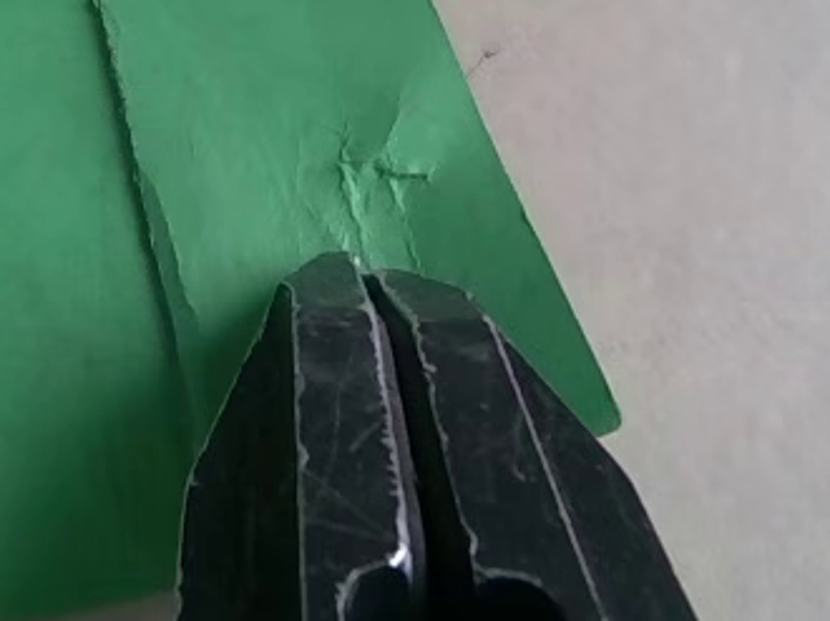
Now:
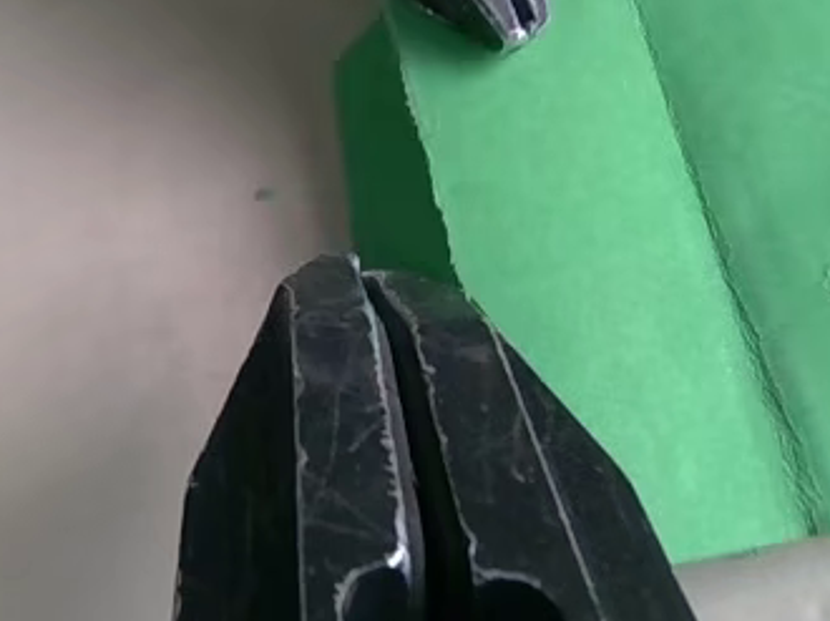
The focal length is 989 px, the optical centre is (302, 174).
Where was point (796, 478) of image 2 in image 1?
hidden
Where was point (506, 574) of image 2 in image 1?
on the gripper
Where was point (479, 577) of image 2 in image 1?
on the gripper
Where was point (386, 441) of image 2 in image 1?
on the gripper
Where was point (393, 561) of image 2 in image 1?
on the gripper
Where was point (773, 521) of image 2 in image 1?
hidden
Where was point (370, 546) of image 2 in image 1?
on the gripper
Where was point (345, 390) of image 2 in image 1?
on the gripper
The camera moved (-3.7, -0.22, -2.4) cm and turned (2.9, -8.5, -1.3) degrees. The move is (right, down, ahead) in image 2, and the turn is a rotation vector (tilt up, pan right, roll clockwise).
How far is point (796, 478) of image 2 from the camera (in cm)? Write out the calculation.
In image 1: hidden, so can't triangulate
Depth ≈ 10.8 cm
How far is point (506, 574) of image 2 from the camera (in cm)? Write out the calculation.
In image 1: it moves with the camera, so can't triangulate
Depth ≈ 6.0 cm
